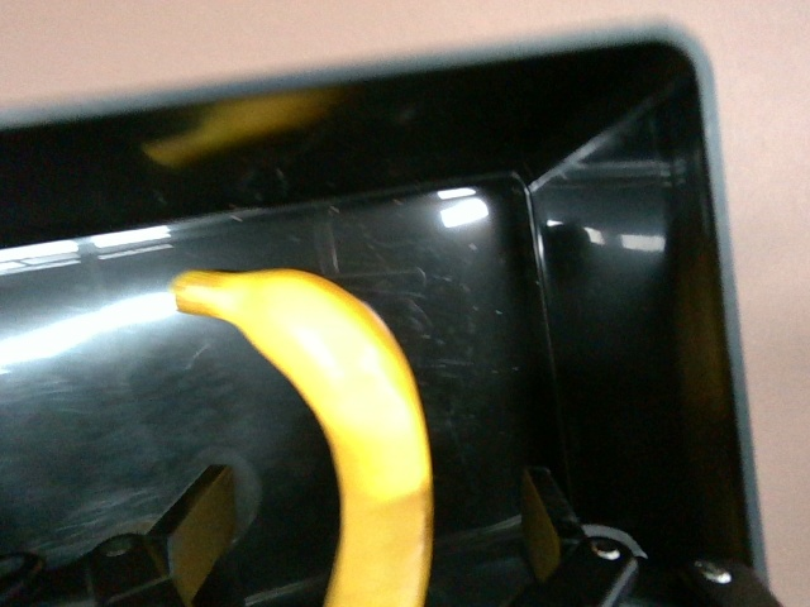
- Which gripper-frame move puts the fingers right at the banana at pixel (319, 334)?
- To get to the banana at pixel (319, 334): 0.016 m left, 0.056 m up and 0.016 m back.
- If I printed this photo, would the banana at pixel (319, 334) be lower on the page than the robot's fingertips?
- No.
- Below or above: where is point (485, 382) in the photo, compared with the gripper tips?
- In the photo, point (485, 382) is above the gripper tips.
